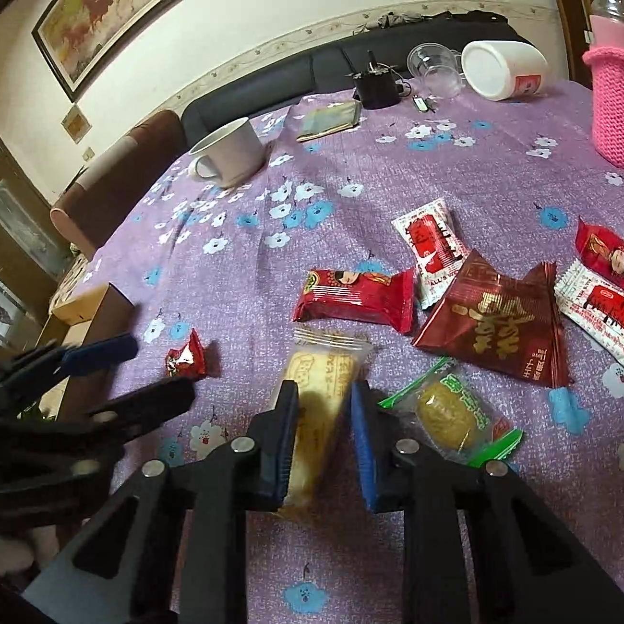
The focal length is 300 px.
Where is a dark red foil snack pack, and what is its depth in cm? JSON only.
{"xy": [369, 297], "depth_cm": 13.9}
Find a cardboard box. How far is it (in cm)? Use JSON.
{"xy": [97, 315], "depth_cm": 20.5}
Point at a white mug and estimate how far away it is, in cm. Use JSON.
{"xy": [230, 154], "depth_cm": 28.4}
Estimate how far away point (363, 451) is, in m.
0.081
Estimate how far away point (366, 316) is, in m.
0.142
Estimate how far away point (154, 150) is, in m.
1.243
